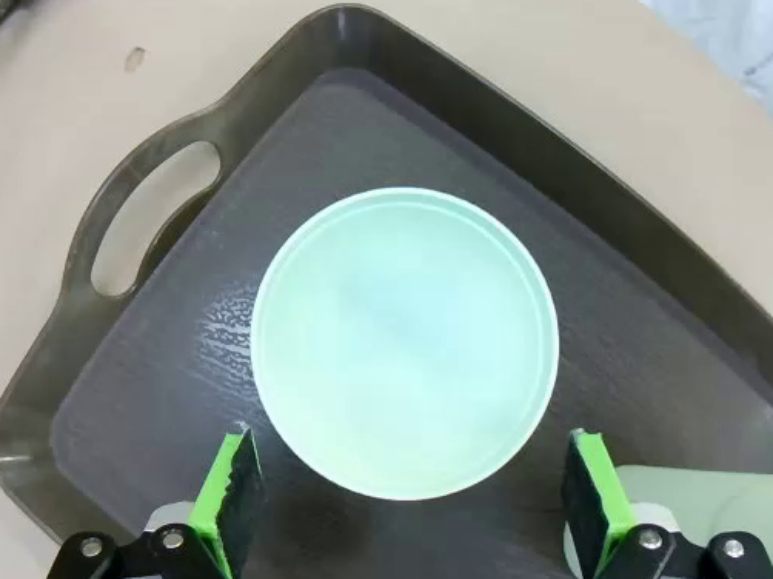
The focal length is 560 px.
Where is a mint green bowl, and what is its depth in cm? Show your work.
Position in the image: (405, 327)
Endpoints: (404, 188), (404, 499)
Span in the image = 499 - 188 = 311 px
Physical span ≈ 11.2 cm
Depth = focal length * physical span / span in the image = 560 * 11.2 / 311 = 20.2 cm
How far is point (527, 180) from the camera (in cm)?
26.8
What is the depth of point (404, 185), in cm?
26.2
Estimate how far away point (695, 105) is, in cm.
29.7
